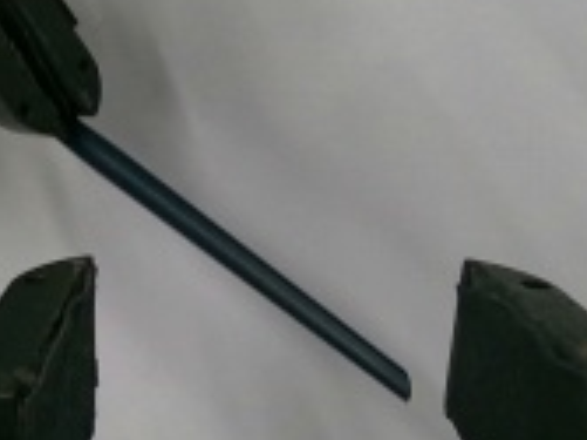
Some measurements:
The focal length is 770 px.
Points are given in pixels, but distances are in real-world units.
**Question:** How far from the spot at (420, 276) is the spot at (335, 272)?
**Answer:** 0.8 inches.

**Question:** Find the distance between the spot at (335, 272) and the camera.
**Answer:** 7.9 inches.

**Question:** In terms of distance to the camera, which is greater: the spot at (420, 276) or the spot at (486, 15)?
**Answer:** The spot at (486, 15).

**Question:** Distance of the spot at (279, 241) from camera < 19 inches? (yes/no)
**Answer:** Yes.

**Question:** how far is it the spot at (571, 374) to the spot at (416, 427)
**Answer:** 4.3 inches.

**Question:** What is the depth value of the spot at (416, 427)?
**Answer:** 7.0 inches.

